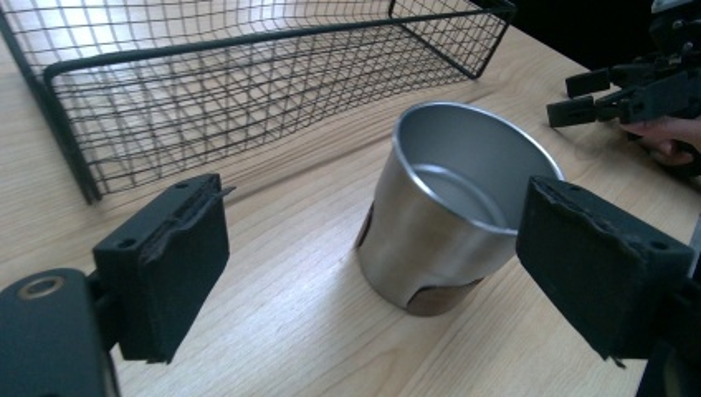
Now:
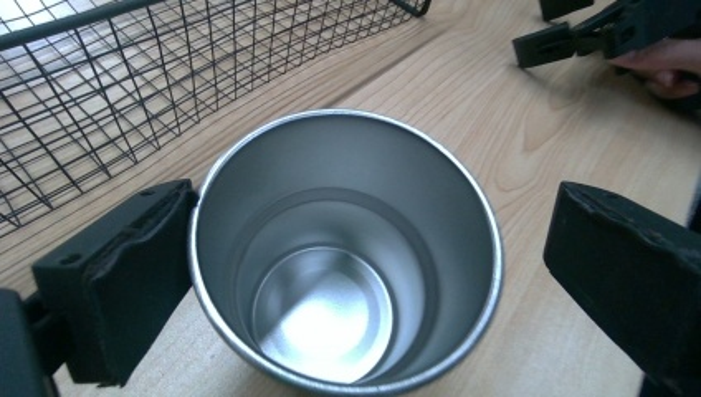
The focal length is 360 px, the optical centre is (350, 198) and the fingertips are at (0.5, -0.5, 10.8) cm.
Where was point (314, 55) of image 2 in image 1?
[396, 92]
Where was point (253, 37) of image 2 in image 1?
[350, 73]
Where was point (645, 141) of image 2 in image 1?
[652, 194]
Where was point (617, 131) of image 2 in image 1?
[629, 183]
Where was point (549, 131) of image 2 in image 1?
[575, 174]
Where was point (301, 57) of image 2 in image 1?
[385, 92]
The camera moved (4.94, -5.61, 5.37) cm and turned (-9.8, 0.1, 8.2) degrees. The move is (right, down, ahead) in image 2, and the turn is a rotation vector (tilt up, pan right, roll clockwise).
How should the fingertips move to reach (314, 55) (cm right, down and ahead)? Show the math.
In image 1: (396, 92)
Lens distortion: small
Without the rotation = (396, 92) rotated by (9.8, -0.1, -8.2) degrees = (377, 15)
Shift in x = 377 - 314 = 63 px
Pixels from centre = 377 - 350 = 27 px
Depth = (focal length * move right - pixels from centre * move ahead) / shift = (360 * 4.94 - 27 * 5.37) / 63 = (1778.4 - 144.99) / 63 = 1633.41 / 63 = 25.9 cm
Right of the camera = (x - centre x) * depth / focal length = (314 - 350) * 25.9 / 360 = -2.6 cm
Down from the camera = (y - centre y) * depth / focal length = (55 - 198) * 25.9 / 360 = -10.3 cm
From the fingertips = (right, down, depth) - fingertips = (-2.6, -10.3, 25.9) - (0.5, -0.5, 10.8) = (-3.1, -9.8, 15.1) cm
Between the fingers? no
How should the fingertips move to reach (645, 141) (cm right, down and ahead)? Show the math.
In image 1: (652, 194)
Lens distortion: small
Without the rotation = (652, 194) rotated by (9.8, -0.1, -8.2) degrees = (651, 87)
Shift in y = 87 - 141 = -54 px
Pixels from centre = 87 - 198 = -111 px
Depth = (focal length * move down - pixels from centre * move ahead) / shift = (360 * (-5.61) - (-111) * 5.37) / (-54) = (-2019.6 - (-596.07)) / (-54) = -1423.53 / (-54) = 26.4 cm
Right of the camera ≈ 21.9 cm
Down from the camera ≈ -4.2 cm
From the fingertips = (right, down, depth) - fingertips = (21.9, -4.2, 26.4) - (0.5, -0.5, 10.8) = (21.4, -3.7, 15.6) cm
Between the fingers? no
